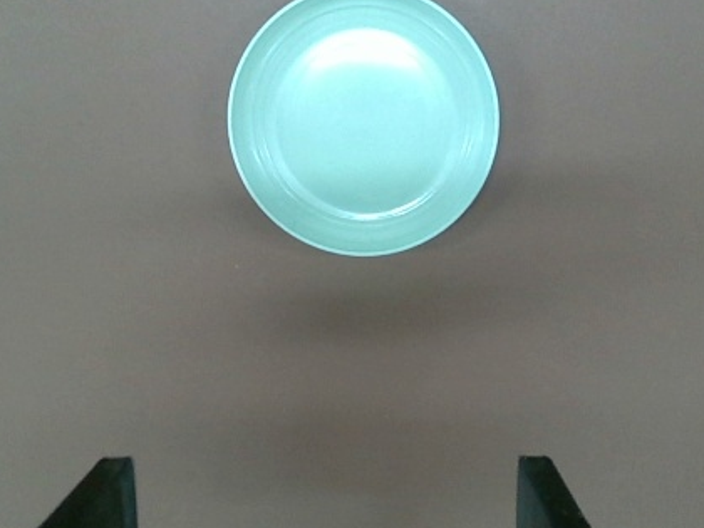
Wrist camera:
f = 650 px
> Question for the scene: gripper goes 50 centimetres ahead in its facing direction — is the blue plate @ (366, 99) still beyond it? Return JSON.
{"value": false}
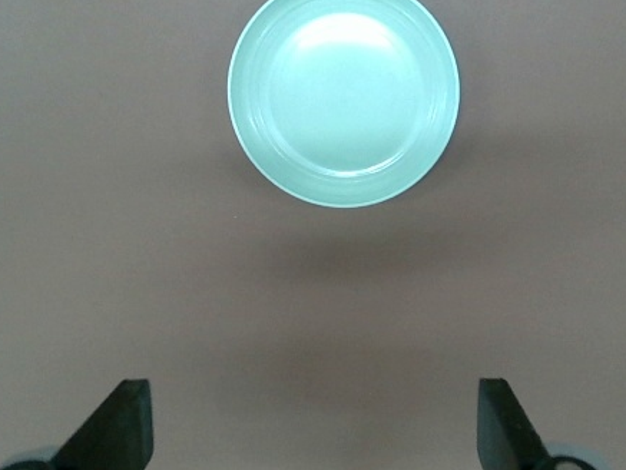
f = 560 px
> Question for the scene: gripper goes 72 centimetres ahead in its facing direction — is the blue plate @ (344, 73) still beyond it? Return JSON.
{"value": false}
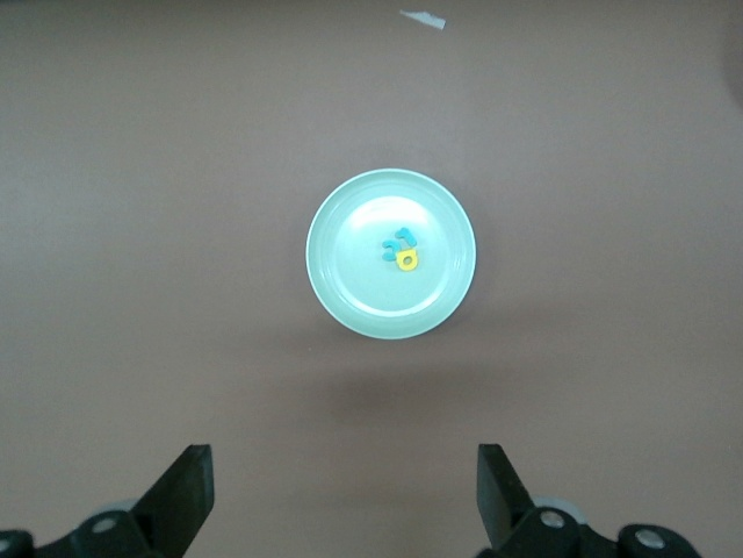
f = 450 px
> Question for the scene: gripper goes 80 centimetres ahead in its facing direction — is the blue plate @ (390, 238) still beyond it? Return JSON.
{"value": false}
